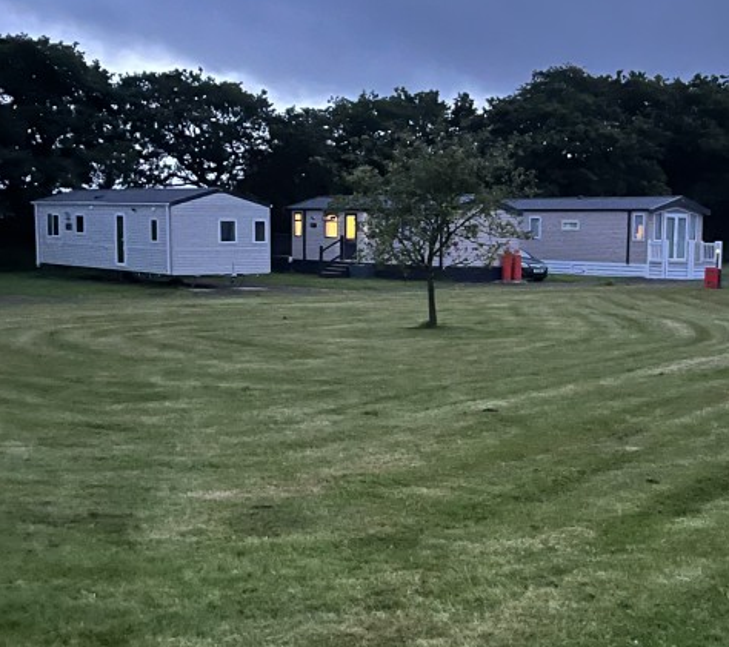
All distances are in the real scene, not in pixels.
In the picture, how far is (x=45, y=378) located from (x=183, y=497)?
25.1 feet

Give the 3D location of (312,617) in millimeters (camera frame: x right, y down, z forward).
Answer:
(-261, 1492, 6488)

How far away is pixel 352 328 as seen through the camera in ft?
80.3

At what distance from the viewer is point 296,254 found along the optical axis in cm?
5601

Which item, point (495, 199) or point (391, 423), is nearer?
point (391, 423)

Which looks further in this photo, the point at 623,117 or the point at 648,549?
the point at 623,117

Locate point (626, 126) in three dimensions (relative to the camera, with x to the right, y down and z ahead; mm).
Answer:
(14089, -10596, 68277)

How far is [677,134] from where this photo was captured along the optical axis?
71550 millimetres

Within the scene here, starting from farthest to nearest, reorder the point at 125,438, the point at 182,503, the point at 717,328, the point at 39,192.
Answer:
the point at 39,192 → the point at 717,328 → the point at 125,438 → the point at 182,503

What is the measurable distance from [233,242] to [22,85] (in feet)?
61.2

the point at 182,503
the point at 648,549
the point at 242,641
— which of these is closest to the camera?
the point at 242,641

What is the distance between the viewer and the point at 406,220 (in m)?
25.2

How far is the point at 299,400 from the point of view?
47.4 ft

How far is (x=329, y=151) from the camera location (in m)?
63.0

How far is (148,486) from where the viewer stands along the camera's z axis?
31.9 feet

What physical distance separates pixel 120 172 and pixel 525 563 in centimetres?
5240

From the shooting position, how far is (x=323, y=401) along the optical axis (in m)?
14.3

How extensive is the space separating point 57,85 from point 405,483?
171ft

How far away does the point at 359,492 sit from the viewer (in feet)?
30.8

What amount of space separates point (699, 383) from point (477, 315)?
12007mm

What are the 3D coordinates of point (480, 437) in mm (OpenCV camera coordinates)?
(1071, 1050, 11734)

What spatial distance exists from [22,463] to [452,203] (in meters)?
15.4

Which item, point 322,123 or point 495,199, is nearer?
point 495,199
